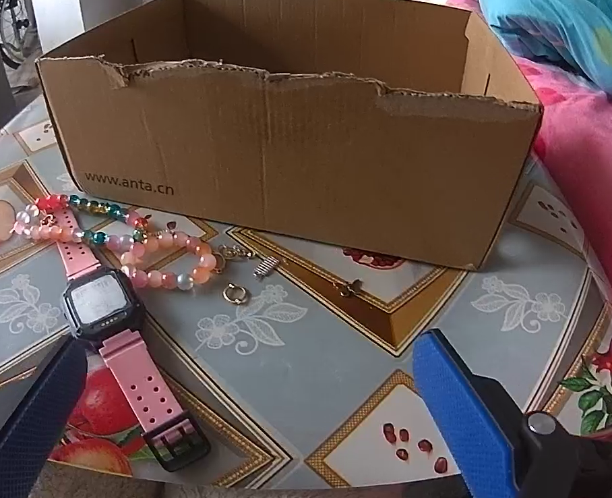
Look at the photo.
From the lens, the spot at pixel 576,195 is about 32.1 cm away.
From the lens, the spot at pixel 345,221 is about 24.8 cm away.
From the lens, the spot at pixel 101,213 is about 27.1 cm away.
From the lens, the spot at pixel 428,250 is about 24.7 cm away.
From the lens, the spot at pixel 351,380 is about 20.0 cm away.
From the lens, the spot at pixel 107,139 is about 24.1 cm away.
